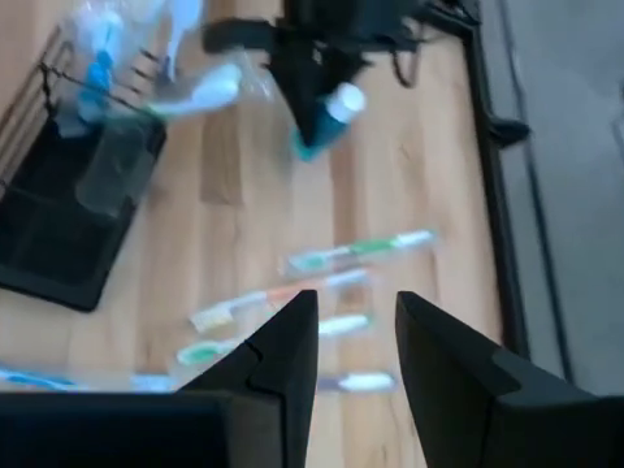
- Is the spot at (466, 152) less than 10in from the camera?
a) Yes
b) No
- b
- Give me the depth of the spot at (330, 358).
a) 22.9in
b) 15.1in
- b
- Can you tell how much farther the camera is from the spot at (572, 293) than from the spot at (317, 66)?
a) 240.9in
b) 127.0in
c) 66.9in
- c
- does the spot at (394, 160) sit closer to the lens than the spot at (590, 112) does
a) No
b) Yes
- b
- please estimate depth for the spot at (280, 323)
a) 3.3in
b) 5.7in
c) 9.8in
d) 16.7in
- a
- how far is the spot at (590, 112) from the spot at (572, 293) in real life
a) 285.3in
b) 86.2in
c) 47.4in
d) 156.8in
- c
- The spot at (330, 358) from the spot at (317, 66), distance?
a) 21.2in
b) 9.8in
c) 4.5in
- b
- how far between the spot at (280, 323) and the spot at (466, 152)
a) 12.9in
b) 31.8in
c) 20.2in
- c
